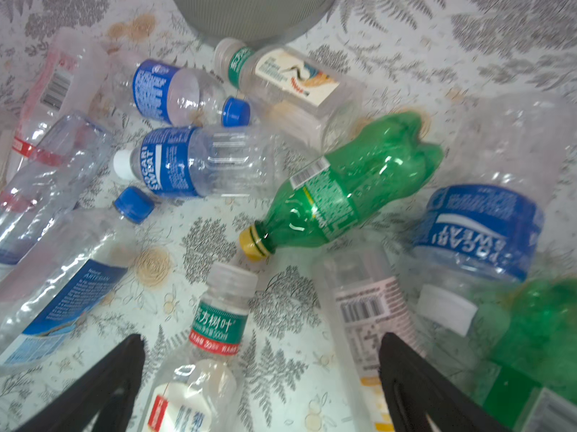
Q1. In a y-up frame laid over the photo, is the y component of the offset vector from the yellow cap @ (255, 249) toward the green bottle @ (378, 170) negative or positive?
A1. Positive.

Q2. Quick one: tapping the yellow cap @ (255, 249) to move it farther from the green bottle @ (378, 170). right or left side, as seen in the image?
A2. Right.

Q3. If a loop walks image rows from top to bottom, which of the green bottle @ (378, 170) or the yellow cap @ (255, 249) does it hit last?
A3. The yellow cap.

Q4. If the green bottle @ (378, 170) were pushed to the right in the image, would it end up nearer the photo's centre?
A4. No.

